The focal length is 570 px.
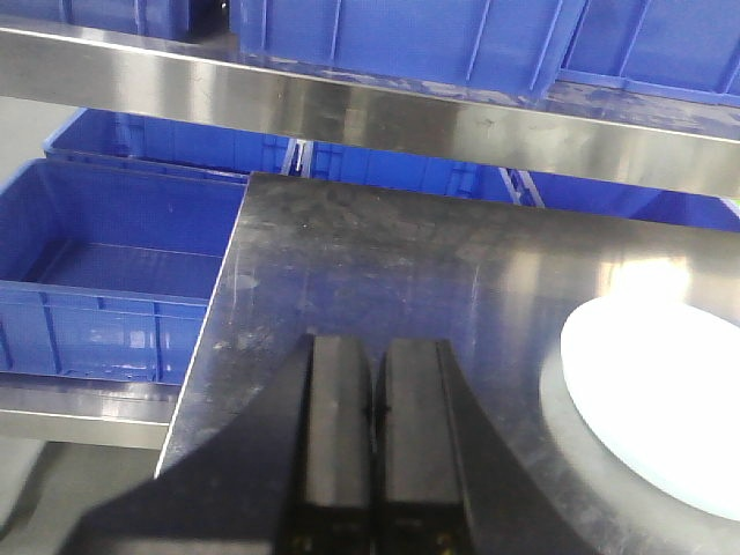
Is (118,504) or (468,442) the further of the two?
(468,442)

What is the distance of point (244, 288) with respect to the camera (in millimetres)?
420

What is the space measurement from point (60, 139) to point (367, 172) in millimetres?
574

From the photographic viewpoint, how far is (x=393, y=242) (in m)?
0.498

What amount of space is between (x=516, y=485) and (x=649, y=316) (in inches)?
17.16

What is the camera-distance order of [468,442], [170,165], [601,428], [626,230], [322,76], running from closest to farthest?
[468,442], [601,428], [322,76], [626,230], [170,165]

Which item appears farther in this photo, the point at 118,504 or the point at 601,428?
the point at 601,428

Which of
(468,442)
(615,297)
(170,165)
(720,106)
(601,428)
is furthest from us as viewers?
(170,165)

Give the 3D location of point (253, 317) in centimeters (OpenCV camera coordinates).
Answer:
(-7.3, 4.4, 39.7)

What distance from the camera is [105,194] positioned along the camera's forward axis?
1.041m

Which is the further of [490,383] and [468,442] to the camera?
[490,383]

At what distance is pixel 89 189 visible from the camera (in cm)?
103.3

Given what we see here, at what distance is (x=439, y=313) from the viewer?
43.0 cm

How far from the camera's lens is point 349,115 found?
1.689 feet

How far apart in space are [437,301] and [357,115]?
0.617ft

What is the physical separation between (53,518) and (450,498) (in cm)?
125.6

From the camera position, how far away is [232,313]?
396 mm

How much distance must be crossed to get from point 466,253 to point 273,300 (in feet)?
0.600

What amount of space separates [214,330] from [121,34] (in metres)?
0.301

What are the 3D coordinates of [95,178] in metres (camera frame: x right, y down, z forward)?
(-0.468, -0.134, 1.020)

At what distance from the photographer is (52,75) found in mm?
490

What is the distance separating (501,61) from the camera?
559 mm

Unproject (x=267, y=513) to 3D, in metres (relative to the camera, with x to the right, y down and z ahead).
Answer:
(-0.010, 0.028, 0.063)
